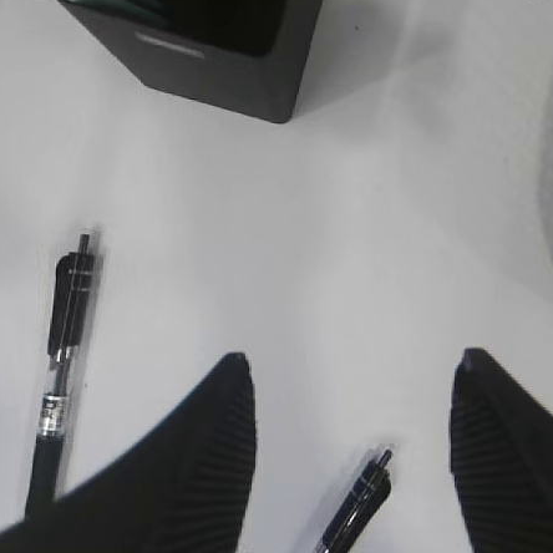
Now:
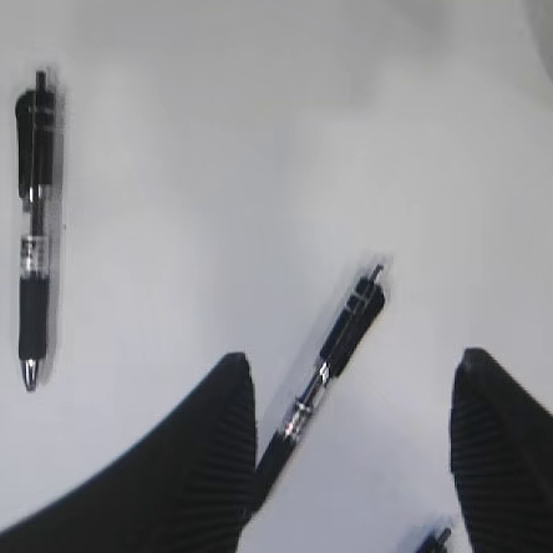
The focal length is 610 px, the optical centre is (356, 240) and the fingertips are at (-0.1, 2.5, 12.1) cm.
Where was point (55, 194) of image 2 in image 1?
[82, 353]
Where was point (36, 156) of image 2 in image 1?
[69, 316]
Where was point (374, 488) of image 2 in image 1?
out of view
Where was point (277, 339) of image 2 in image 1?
[280, 519]
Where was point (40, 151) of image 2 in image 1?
[73, 311]
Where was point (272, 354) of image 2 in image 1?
[273, 535]
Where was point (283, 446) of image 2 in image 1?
out of view
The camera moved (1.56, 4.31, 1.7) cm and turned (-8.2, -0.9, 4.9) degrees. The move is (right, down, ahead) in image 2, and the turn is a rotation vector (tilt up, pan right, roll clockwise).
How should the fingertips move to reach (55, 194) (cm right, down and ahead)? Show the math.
Match in image 1: (82, 353)
Lens distortion: small
Corrected for the turn = (82, 353) rotated by (8.2, 0.9, -4.9) degrees = (105, 286)
Shift in y = 286 − 194 = 92 px
Pixels from centre = 286 − 240 = 46 px
Depth = (focal length × move down − pixels from centre × move ahead) / shift = (610 × 4.31 − 46 × 1.7) / 92 = (2629.1 − 78.2) / 92 = 2550.9 / 92 = 27.7 cm
Right of the camera ≈ -13.5 cm
Down from the camera ≈ -2.0 cm
Offset = (right, down, depth) − fingertips = (-13.5, -2.0, 27.7) − (-0.1, 2.5, 12.1) = (-13.4, -4.5, 15.6) cm
Between the fingers? no
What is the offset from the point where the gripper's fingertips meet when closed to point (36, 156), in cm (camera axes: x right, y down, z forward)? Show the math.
Match in image 1: (69, 316)
Lens distortion: small
Corrected for the turn = (69, 316) rotated by (8.2, 0.9, -4.9) degrees = (87, 252)
Shift in y = 252 − 156 = 96 px
Pixels from centre = 252 − 240 = 12 px
Depth = (focal length × move down − pixels from centre × move ahead) / shift = (610 × 4.31 − 12 × 1.7) / 96 = (2629.1 − 20.4) / 96 = 2608.7 / 96 = 27.2 cm
Right of the camera ≈ -14.1 cm
Down from the camera ≈ -3.7 cm
Offset = (right, down, depth) − fingertips = (-14.1, -3.7, 27.2) − (-0.1, 2.5, 12.1) = (-14.0, -6.2, 15.1) cm
Between the fingers? no
